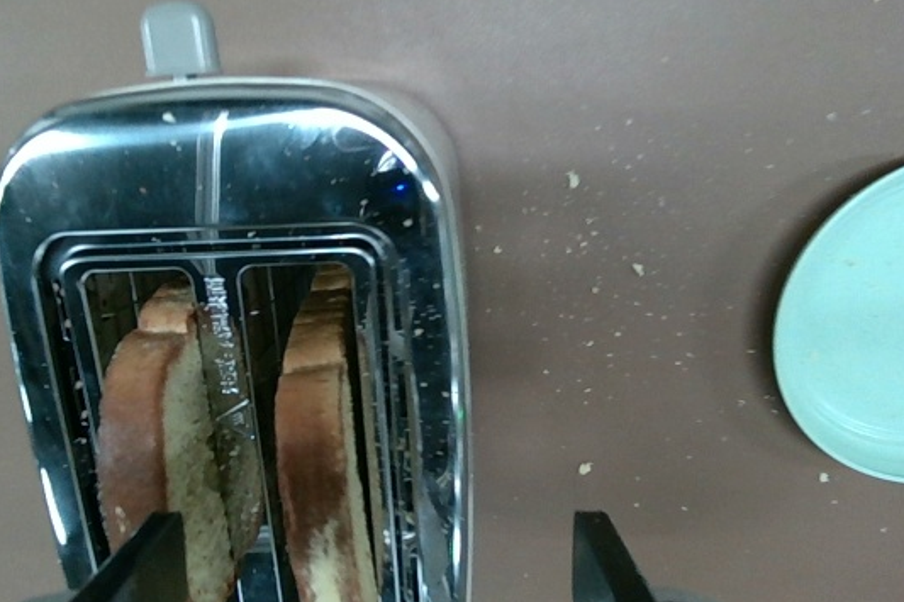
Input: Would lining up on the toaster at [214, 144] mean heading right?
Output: no
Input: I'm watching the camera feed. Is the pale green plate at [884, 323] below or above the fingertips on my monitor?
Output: In the picture, the pale green plate at [884, 323] is above the fingertips.
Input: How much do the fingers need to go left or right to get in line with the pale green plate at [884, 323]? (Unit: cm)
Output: 28 cm to the right, roughly.
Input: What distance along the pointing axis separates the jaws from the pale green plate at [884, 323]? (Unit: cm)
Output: 22 cm forward.
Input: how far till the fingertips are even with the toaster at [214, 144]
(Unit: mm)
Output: Still 39 mm.
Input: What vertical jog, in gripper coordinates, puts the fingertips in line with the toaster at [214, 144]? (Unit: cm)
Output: The gripper should go 10 cm up.
